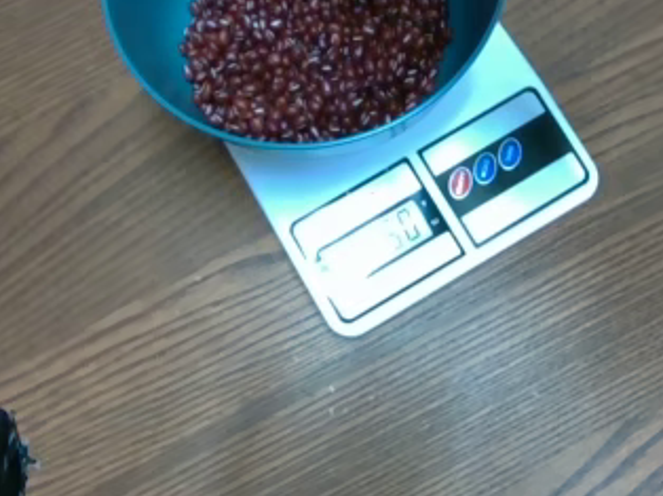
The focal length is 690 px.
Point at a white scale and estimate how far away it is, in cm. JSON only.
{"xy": [393, 214], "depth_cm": 33.5}
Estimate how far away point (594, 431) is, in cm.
32.3
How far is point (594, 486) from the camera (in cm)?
31.7
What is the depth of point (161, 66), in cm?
30.5
